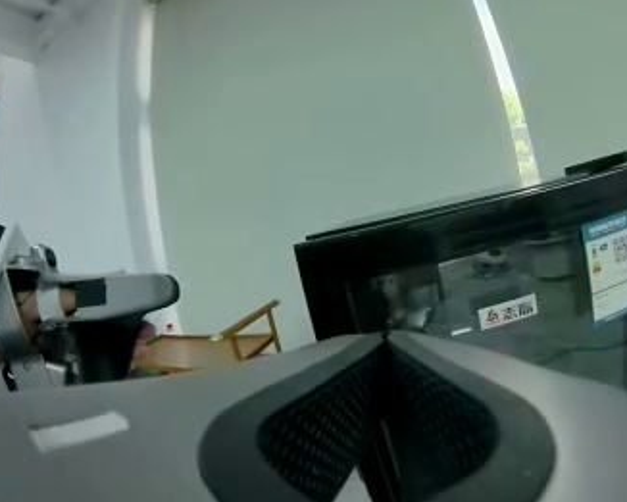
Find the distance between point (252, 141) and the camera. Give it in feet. 4.3 feet
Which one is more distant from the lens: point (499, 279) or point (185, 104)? point (185, 104)
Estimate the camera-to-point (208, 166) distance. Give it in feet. 4.7 feet
